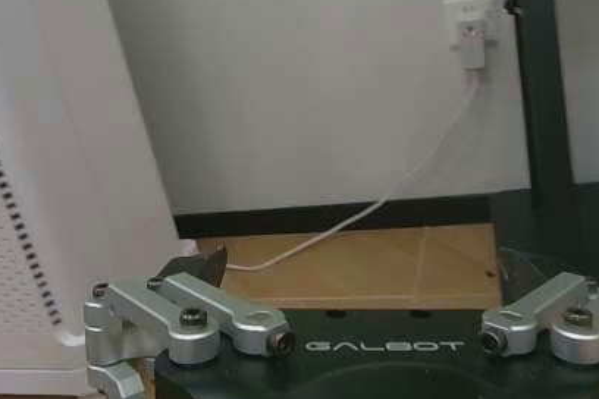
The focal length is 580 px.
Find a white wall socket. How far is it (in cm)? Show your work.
Location: (479, 6)
Edges: (445, 24), (499, 16)
Size in the image = sqrt((499 - 445)^2 + (24 - 16)^2) = 55 px
True size ≈ 9.0 cm
Distance from the camera = focal length * true size / size in the image = 580 * 9.0 / 55 = 94.9 cm
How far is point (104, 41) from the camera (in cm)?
85.0
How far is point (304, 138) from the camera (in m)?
1.141
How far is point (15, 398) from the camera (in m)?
0.869
